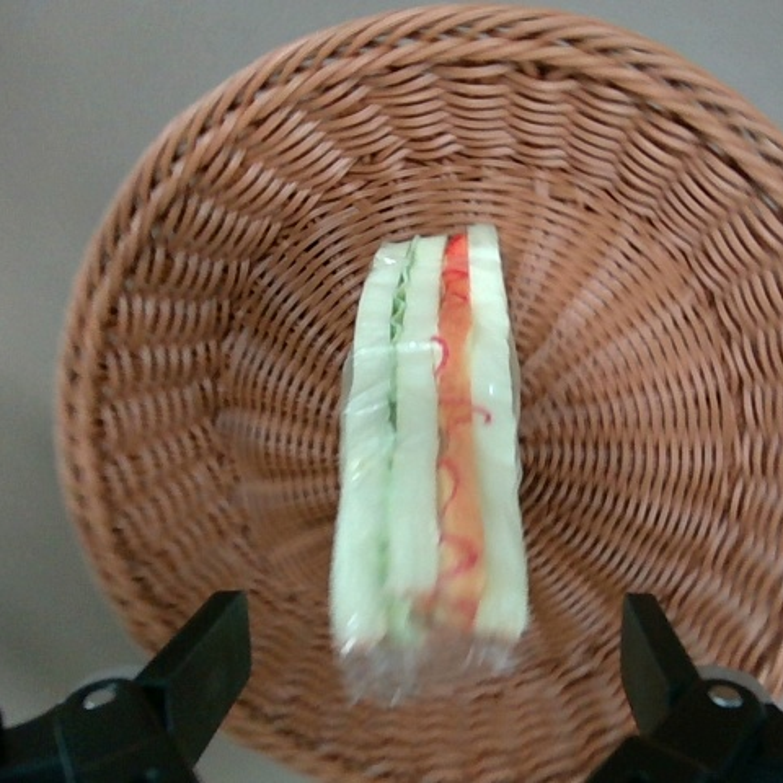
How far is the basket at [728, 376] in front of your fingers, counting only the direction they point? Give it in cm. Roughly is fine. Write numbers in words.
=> ten centimetres
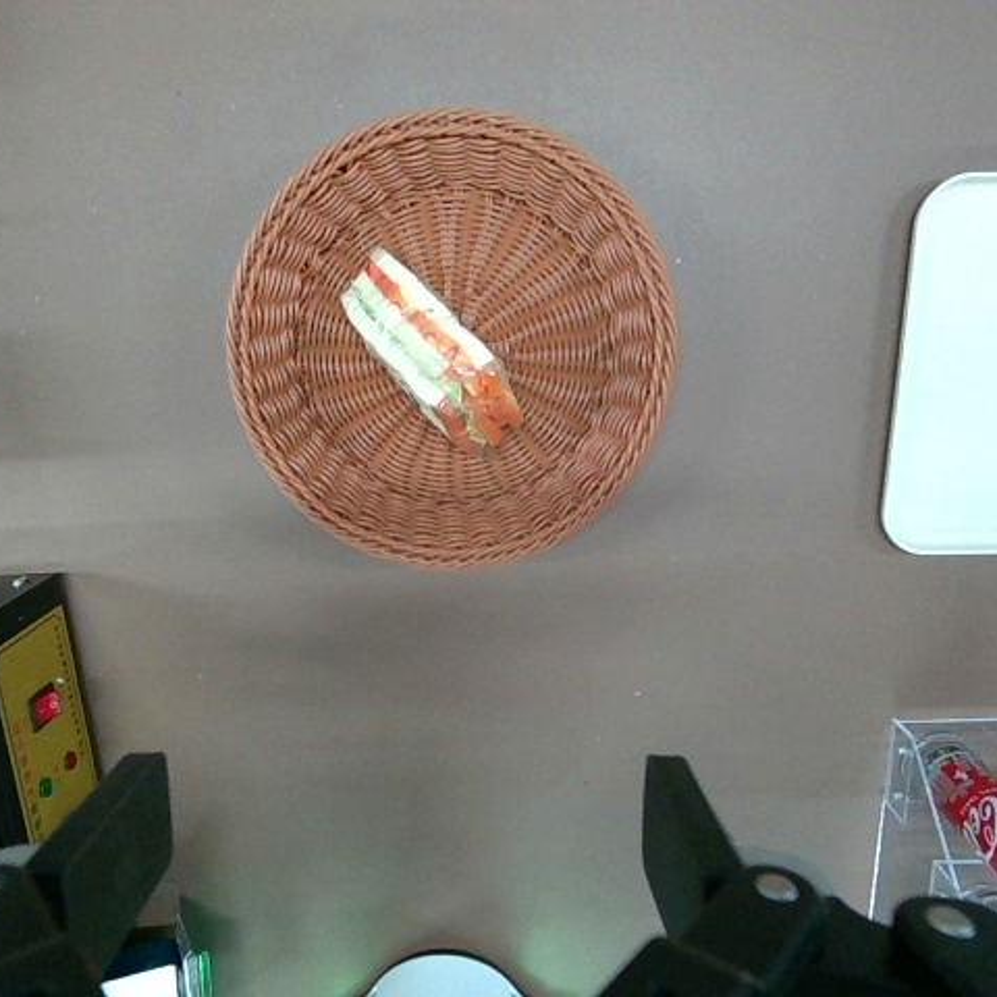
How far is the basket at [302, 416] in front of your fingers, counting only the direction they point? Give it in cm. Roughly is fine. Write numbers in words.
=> forty-two centimetres
